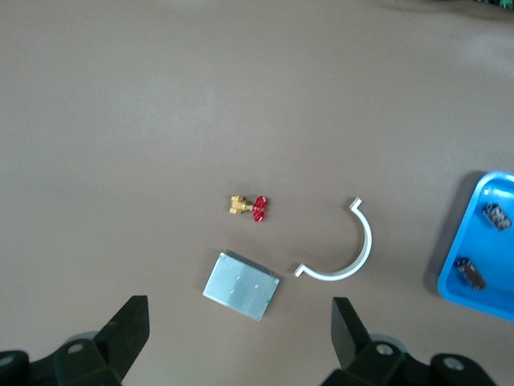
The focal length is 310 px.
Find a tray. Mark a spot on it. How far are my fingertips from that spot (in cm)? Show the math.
Where the fingertips would meet: at (240, 314), depth ~ 16.4 cm
Tray: at (487, 245), depth ~ 60.9 cm
Ahead = object depth - fingertip depth = 60.9 - 16.4 = 44.5 cm
Right of the fingertips ~ 46.1 cm
Down from the fingertips ~ 3.5 cm
Straight-line distance = sqrt(ahead**2 + right**2 + down**2) = sqrt(44.5**2 + 46.1**2 + 3.5**2) = 64.2 cm
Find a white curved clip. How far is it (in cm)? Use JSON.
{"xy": [356, 265], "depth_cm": 61.9}
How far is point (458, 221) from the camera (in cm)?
61.2
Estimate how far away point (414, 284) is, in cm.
63.4
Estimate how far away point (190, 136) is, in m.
0.642
